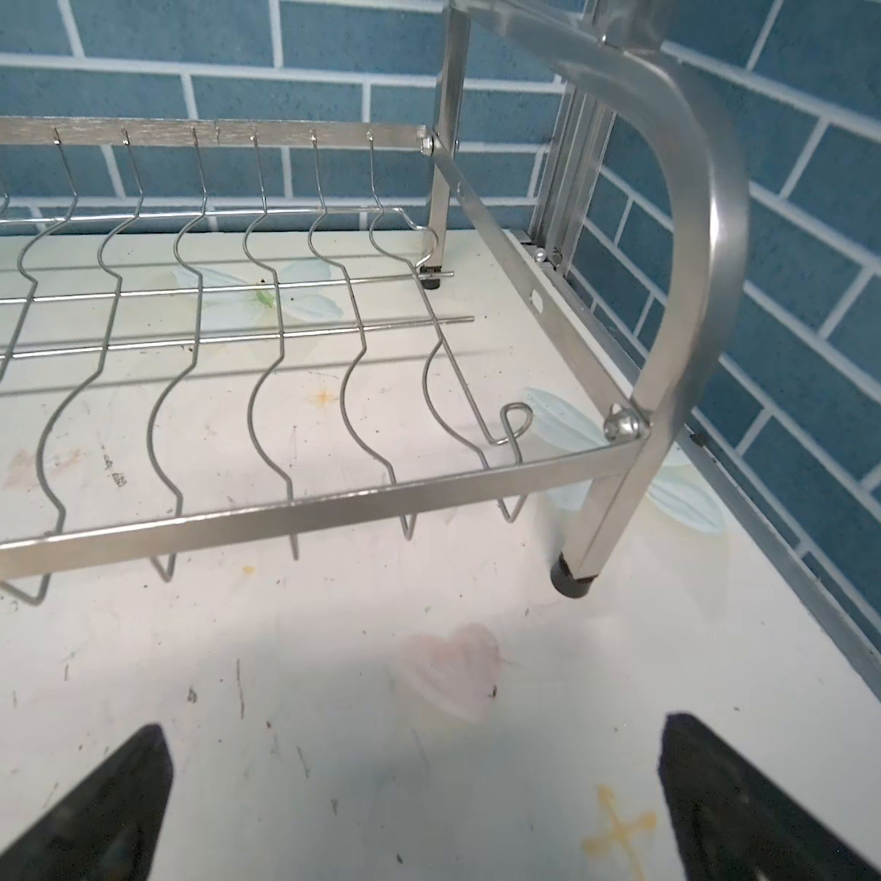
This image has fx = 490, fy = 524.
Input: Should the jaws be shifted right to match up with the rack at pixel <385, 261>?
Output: No.
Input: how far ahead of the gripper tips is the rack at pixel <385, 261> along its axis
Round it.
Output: 13 in.
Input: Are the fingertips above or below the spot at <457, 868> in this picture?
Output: Above.
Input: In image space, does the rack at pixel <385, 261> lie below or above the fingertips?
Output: Above.
